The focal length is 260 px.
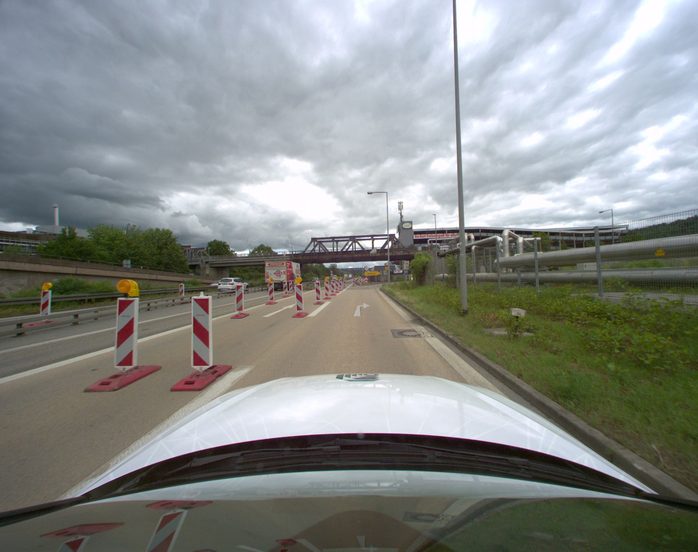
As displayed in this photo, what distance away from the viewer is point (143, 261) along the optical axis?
46465 millimetres

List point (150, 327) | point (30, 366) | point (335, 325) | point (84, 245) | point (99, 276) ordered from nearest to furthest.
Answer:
point (30, 366)
point (335, 325)
point (150, 327)
point (99, 276)
point (84, 245)

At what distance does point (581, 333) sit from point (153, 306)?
1760cm

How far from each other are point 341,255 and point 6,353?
2310 inches

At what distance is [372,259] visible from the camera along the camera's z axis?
214 feet

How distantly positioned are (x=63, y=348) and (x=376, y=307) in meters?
10.3

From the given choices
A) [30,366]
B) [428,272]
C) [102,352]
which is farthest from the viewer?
[428,272]

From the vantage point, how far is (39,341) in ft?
22.9

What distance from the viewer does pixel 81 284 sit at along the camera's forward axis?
15.8 metres

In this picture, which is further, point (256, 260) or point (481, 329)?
point (256, 260)

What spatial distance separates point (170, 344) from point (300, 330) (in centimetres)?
312

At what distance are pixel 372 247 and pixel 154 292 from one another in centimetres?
4764

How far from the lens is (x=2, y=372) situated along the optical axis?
4.60m

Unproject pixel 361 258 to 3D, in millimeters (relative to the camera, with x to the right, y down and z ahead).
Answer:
(2055, -4077, 67928)

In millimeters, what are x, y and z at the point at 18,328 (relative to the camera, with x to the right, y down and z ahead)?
(-11527, 1849, 8988)

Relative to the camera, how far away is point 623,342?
15.5ft

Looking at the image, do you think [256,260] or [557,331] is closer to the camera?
[557,331]

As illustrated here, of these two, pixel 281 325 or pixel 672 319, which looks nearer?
pixel 672 319

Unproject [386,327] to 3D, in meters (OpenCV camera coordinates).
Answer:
(0.98, 1.56, 7.72)

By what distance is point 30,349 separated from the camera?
6184 millimetres

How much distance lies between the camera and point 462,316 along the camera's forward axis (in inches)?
325

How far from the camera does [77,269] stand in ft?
85.7

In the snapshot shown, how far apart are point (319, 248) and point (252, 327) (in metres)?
65.6
